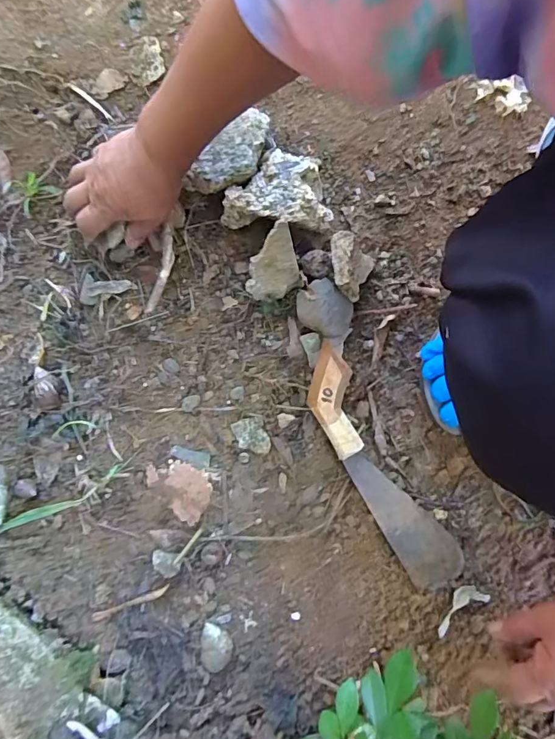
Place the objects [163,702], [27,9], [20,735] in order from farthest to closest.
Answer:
[27,9]
[163,702]
[20,735]

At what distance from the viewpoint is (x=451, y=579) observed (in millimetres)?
499

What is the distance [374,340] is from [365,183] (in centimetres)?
17.6

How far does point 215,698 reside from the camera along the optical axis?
473mm

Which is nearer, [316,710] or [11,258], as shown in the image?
[316,710]

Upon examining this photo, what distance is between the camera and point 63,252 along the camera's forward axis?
0.531 meters

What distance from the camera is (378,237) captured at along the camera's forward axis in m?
0.510

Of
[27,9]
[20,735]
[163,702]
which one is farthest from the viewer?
[27,9]

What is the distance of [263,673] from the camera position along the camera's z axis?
1.556 ft

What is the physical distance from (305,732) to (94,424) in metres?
0.355

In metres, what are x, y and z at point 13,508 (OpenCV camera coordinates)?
(-0.257, 0.132, 0.505)

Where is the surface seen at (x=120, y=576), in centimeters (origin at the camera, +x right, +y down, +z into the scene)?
(-14.8, 19.7, 49.4)

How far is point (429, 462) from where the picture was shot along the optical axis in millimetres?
513

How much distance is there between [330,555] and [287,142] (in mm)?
452

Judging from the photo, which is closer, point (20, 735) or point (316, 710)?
point (20, 735)

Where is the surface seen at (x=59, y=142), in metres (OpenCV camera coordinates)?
(-0.235, -0.256, 0.522)

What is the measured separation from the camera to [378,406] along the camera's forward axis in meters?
0.518

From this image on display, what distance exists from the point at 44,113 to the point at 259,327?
33.7 centimetres

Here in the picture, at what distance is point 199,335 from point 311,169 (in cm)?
21.4

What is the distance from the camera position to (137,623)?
0.478 m

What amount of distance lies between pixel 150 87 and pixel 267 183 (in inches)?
6.96

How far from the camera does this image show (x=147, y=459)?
509mm

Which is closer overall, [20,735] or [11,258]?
[20,735]
